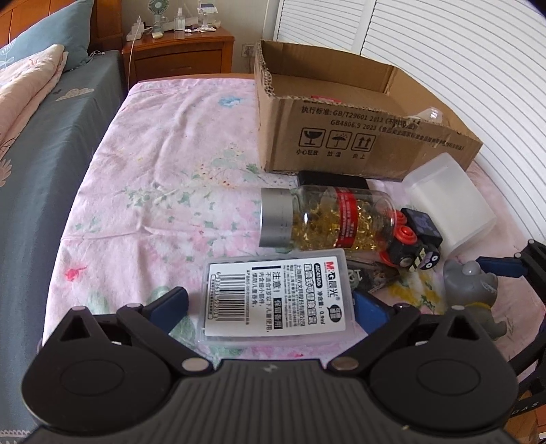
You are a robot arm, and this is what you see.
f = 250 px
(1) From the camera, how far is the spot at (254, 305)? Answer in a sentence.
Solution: In this image, the depth of the spot at (254, 305) is roughly 13.7 centimeters.
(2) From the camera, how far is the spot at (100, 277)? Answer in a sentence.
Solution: In this image, the depth of the spot at (100, 277) is roughly 14.8 centimeters.
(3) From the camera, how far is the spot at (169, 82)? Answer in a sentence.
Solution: In this image, the depth of the spot at (169, 82) is roughly 33.2 centimeters.
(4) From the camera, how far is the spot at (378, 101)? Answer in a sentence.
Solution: In this image, the depth of the spot at (378, 101) is roughly 35.9 centimeters.
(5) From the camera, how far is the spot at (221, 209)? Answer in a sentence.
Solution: In this image, the depth of the spot at (221, 209) is roughly 19.7 centimeters.
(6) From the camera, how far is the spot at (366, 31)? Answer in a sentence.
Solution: In this image, the depth of the spot at (366, 31) is roughly 58.4 centimeters.
